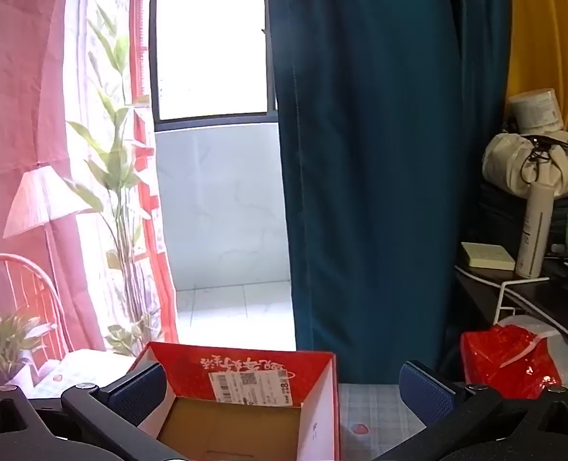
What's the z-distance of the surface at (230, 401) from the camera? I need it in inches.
approximately 21.9 inches

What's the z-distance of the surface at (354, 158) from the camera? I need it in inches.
approximately 21.2 inches

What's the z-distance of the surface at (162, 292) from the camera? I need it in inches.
approximately 45.7 inches

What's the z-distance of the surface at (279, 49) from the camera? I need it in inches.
approximately 20.4 inches

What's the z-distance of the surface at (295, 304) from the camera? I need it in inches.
approximately 25.0 inches

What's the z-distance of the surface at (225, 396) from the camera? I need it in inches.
approximately 21.9 inches

